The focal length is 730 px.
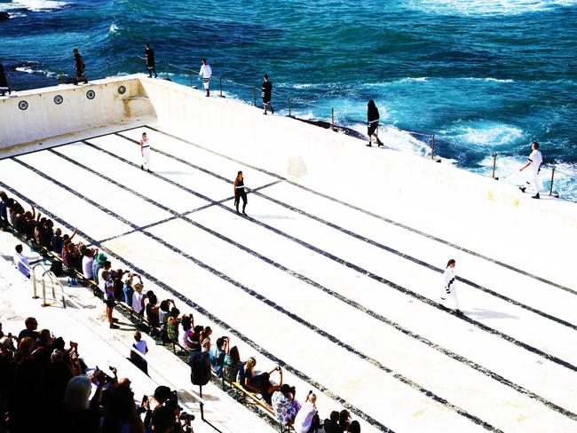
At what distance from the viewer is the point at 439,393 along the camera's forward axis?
1181cm

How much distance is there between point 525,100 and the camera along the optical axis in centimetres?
3228

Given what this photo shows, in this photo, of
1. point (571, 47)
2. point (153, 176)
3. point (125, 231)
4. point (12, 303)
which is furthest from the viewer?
point (571, 47)

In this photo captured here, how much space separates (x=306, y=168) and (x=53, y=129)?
339 inches

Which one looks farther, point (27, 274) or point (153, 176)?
point (153, 176)

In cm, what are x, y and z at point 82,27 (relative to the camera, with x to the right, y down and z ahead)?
(-1382, -1274, 4941)

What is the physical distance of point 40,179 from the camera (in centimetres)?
2000

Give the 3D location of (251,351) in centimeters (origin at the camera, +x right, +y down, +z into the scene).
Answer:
(-65, 237, 1289)

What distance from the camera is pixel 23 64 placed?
133 ft

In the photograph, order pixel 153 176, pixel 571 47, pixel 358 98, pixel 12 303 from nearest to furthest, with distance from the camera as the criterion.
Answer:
pixel 12 303, pixel 153 176, pixel 358 98, pixel 571 47

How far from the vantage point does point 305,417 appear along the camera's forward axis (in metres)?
10.1

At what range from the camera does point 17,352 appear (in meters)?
7.46

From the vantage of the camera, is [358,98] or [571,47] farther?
[571,47]

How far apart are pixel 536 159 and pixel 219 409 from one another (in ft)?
27.7

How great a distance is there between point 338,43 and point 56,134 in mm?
24203

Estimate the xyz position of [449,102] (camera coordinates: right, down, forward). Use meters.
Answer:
(7.11, -5.03, 32.41)

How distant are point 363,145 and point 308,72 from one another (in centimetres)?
2040

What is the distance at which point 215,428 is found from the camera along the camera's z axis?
1048 centimetres

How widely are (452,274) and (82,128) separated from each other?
14.5 m

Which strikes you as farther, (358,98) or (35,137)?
(358,98)

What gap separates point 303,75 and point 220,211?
2042cm

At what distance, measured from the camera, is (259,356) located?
42.0 ft

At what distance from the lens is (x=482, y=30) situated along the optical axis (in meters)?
44.4
